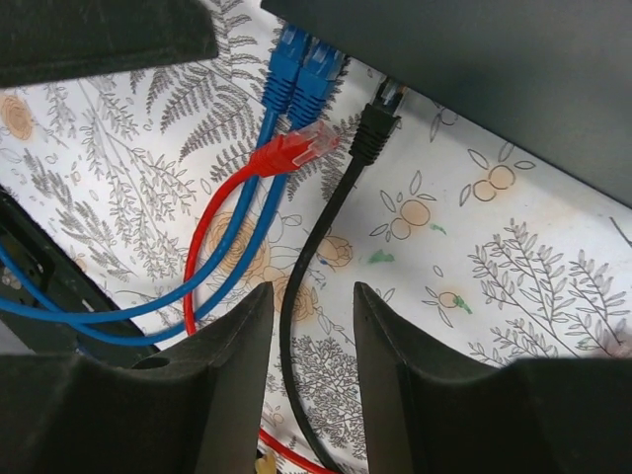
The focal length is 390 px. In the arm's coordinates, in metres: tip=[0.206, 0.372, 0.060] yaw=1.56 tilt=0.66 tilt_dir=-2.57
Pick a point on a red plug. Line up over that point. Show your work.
Red plug: pixel (288, 152)
Where the gripper would land: (349, 254)
Error right in the picture ≈ -0.017 m
Error up in the picture ≈ 0.050 m
Picture right, in the arm's axes = (cos(yaw), sin(yaw)) = (cos(1.56), sin(1.56)) = (0.011, 1.000)
Picture up, in the arm's axes = (-sin(yaw), cos(yaw)) = (-1.000, 0.011)
Move = error right · picture right + error up · picture up = -0.017 · (0.011, 1.000) + 0.050 · (-1.000, 0.011) = (-0.050, -0.016) m
Target = tip + move = (0.206, 0.372) + (-0.050, -0.016) = (0.156, 0.356) m
Distance to move = √((-0.050)² + (-0.016)²) = 0.052 m
Already lined up (within 0.02 m)? 0.052 ≥ 0.02, so no
